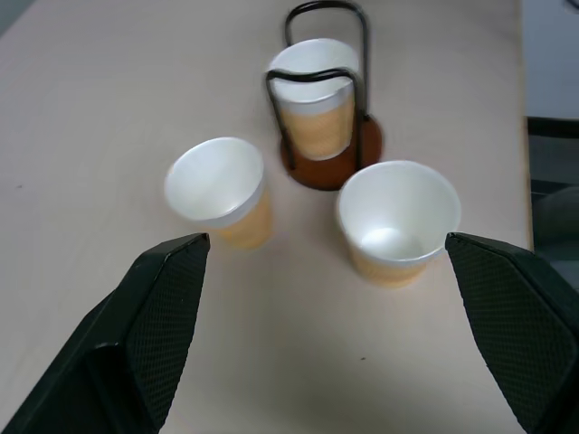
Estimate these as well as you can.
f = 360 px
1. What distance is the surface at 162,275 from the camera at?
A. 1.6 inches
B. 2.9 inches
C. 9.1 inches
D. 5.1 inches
B
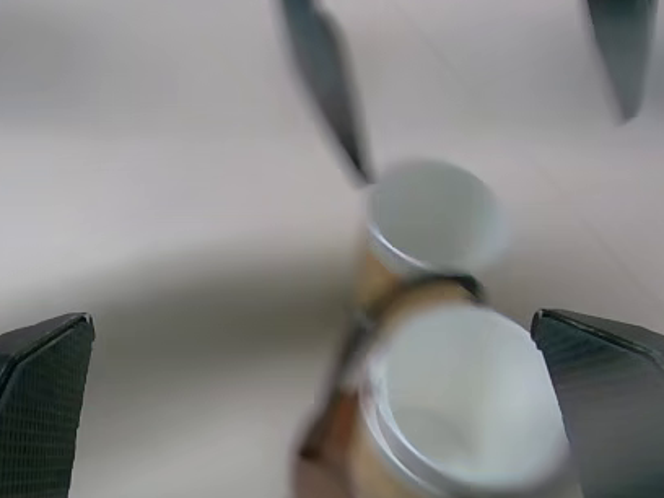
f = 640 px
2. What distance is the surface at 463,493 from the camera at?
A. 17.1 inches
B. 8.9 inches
B
